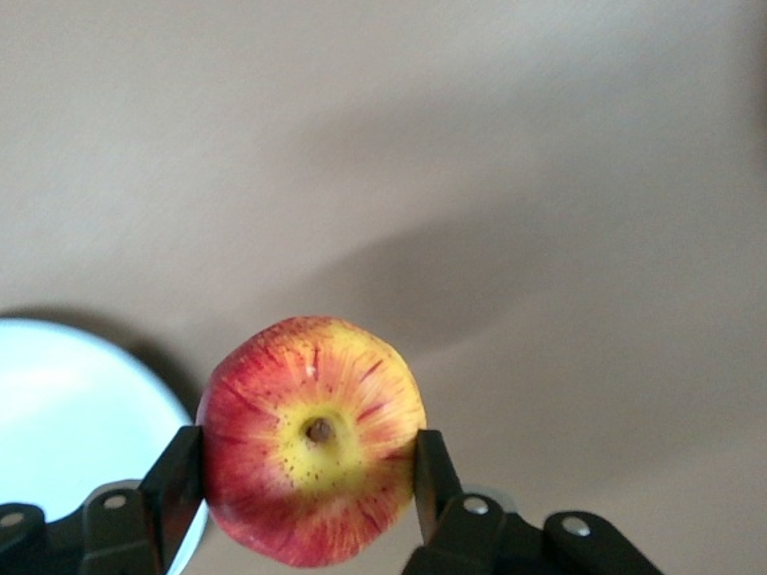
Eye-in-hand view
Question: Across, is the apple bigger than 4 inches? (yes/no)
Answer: no

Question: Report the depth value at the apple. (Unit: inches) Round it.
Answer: 6 inches

